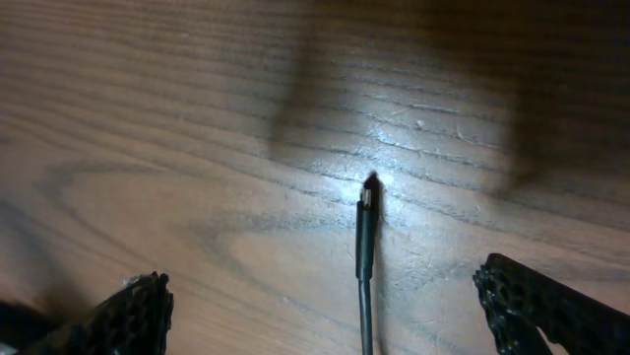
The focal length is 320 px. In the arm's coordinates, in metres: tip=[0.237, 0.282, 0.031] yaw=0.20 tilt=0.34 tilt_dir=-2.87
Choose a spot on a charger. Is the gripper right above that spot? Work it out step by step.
Charger: pixel (365, 242)
Going straight down, the gripper lands at: (345, 221)
Gap right in the image: about 0.009 m
Gap up in the image: about -0.004 m
Image right, in the arm's axes = (cos(yaw), sin(yaw)) = (cos(0.20), sin(0.20)) = (0.980, 0.199)
Image up, in the arm's axes = (-sin(yaw), cos(yaw)) = (-0.199, 0.980)
Move = gap right * image right + gap up * image up = 0.009 * (0.980, 0.199) + (-0.004) * (-0.199, 0.980) = (0.010, -0.002) m
Goal = tip + move = (0.237, 0.282) + (0.010, -0.002) = (0.247, 0.280) m
Length of the move = sqrt(0.010^2 + (-0.002)^2) = 0.010 m
Lined up (within 0.02 m)? 0.010 < 0.02, so yes
